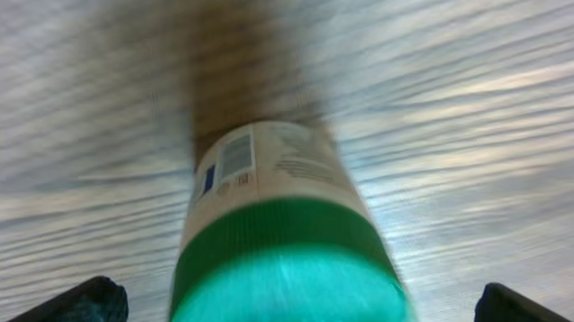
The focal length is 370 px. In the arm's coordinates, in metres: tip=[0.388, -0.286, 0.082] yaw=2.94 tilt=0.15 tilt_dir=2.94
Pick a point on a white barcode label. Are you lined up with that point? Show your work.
White barcode label: at (236, 153)
Spot straight below the gripper: (293, 300)
Error right in the image ≈ -0.013 m
Error up in the image ≈ 0.020 m
Image right, in the arm's axes = (cos(yaw), sin(yaw)) = (cos(2.94), sin(2.94)) = (-0.980, 0.200)
Image up, in the arm's axes = (-sin(yaw), cos(yaw)) = (-0.200, -0.980)
Move = error right · image right + error up · image up = -0.013 · (-0.980, 0.200) + 0.020 · (-0.200, -0.980) = (0.009, -0.022) m
Target = tip + move = (0.388, -0.286) + (0.009, -0.022) = (0.397, -0.308) m
Distance to move = √(0.009² + (-0.022)²) = 0.024 m
Lined up (within 0.02 m)? 0.024 ≥ 0.02, so no
